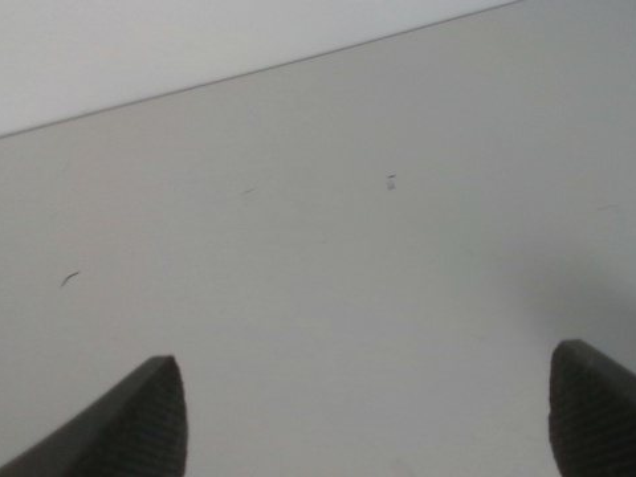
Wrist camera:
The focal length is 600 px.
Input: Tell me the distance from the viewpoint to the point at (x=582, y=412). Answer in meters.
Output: approx. 0.100m
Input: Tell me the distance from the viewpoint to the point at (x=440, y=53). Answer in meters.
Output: approx. 0.522m
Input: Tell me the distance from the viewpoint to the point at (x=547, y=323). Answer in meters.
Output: approx. 0.395m
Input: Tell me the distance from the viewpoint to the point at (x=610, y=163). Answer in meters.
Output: approx. 0.450m
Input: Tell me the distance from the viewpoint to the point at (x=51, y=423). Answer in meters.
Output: approx. 0.414m
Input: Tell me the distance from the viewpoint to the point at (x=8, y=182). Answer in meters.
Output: approx. 0.514m
